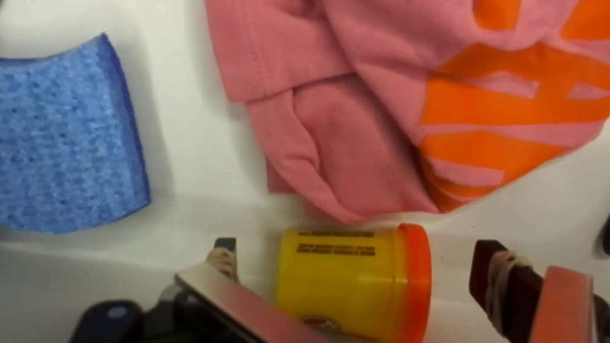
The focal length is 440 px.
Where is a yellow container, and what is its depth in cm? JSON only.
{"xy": [339, 286], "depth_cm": 16.6}
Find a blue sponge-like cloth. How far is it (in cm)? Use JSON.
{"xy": [18, 136], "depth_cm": 15.5}
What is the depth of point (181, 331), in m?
0.110
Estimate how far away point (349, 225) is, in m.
0.193
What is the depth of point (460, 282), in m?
0.211
